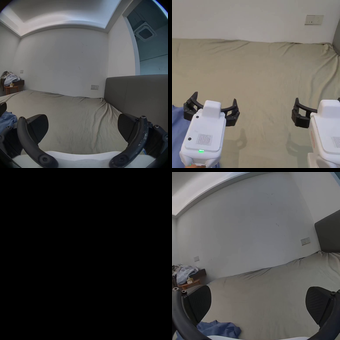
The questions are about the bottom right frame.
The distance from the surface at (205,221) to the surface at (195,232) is 1.3ft.
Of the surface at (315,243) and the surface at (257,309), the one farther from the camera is the surface at (315,243).
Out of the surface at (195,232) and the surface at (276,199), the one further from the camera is the surface at (195,232).
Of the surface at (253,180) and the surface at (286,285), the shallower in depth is the surface at (286,285).
